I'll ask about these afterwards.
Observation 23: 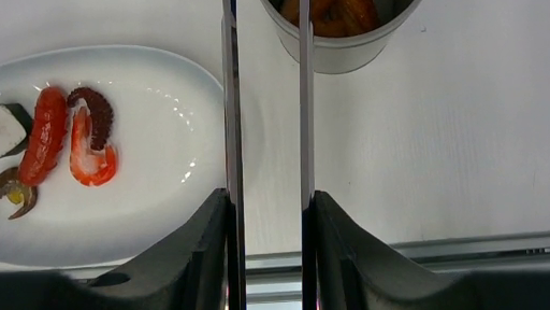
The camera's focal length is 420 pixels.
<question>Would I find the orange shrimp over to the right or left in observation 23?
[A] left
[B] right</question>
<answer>A</answer>
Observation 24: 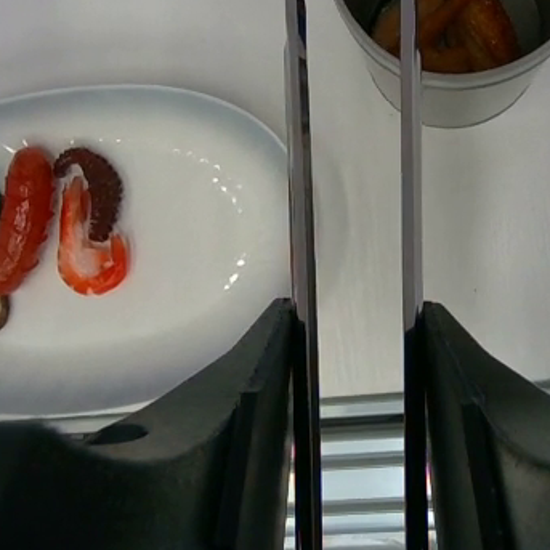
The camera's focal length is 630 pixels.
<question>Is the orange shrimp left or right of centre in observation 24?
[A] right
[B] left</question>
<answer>B</answer>
